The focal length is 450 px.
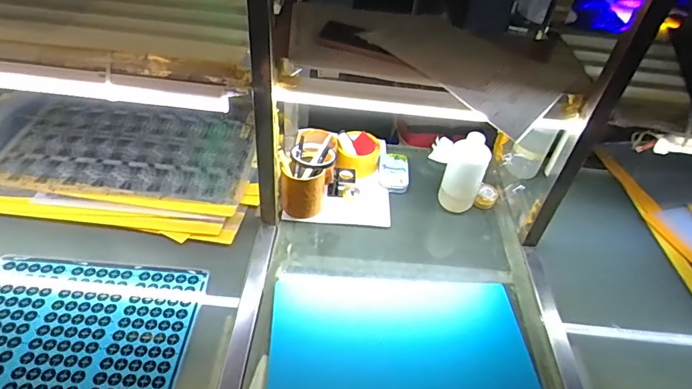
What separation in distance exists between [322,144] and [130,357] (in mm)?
484

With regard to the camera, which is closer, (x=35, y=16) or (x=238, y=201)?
(x=35, y=16)

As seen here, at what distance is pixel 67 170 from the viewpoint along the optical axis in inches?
35.52

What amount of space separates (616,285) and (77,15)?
133.1 centimetres

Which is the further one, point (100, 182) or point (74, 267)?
point (100, 182)

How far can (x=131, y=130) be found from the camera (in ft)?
3.332

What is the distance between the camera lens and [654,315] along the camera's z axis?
1.168 m

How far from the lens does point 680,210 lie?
95.0 cm

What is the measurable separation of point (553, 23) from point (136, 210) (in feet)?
2.962

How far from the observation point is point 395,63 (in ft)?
2.276

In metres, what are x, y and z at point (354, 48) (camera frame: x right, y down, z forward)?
(0.013, -0.233, 0.709)

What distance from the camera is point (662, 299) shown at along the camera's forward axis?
109.7cm

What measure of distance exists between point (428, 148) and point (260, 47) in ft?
1.934

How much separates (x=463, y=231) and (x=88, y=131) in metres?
0.860

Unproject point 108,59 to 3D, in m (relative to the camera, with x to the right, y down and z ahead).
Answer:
(-0.344, -0.196, 0.647)

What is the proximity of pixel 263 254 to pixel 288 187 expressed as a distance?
0.134m

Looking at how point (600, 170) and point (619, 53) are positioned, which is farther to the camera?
point (600, 170)

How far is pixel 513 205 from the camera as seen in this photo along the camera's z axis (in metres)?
1.018

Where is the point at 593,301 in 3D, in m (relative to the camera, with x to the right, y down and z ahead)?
(0.701, 0.302, 1.259)

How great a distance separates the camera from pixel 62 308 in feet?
2.268

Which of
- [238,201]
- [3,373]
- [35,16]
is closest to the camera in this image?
[3,373]

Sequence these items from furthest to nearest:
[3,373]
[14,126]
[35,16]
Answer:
[14,126] > [35,16] > [3,373]

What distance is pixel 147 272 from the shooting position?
75.5cm
